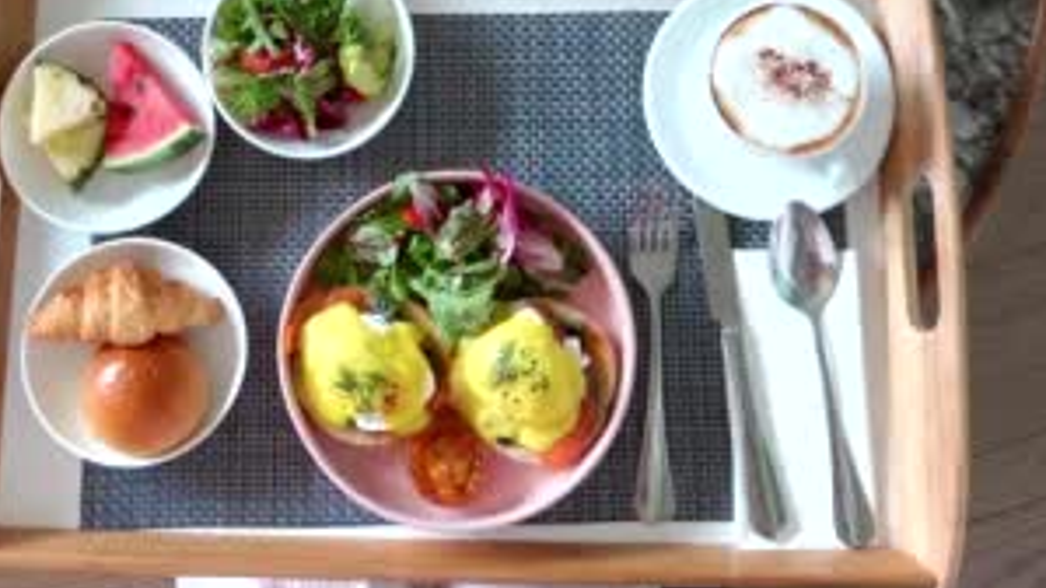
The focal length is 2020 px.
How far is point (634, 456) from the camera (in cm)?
112.7
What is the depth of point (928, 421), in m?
1.09
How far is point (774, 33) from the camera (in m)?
1.13
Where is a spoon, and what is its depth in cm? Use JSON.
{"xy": [809, 295], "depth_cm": 113.0}
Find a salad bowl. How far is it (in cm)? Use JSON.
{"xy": [495, 467], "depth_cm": 111.2}
